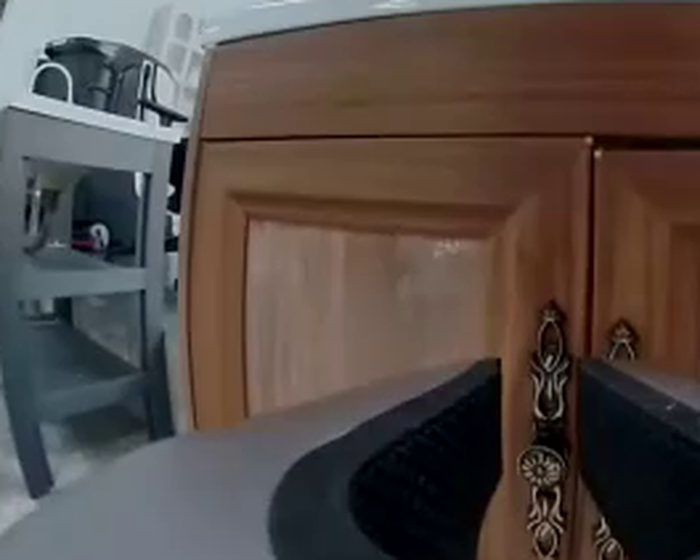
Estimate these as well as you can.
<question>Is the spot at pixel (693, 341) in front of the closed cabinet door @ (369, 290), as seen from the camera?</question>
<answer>Yes.</answer>
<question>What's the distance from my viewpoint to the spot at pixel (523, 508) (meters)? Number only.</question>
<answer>0.217</answer>
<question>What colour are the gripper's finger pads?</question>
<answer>Black</answer>
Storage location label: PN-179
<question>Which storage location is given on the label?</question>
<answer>The storage location is PN-179.</answer>
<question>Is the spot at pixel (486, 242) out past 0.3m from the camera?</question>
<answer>No.</answer>
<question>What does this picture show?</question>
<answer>It shows a gripper reaching towards the decorative handle of a brown wooden cabinet, with a grey shelf unit off to the left.</answer>
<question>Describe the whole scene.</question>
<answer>A gripper with two fingers is in front of wooden cabinet doors that have ornate metal handles. To the left stands a grey cart or shelf unit with a light top and some items on it. The floor and a pale wall can be seen behind it.</answer>
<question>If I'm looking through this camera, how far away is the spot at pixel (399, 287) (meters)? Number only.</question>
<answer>0.244</answer>
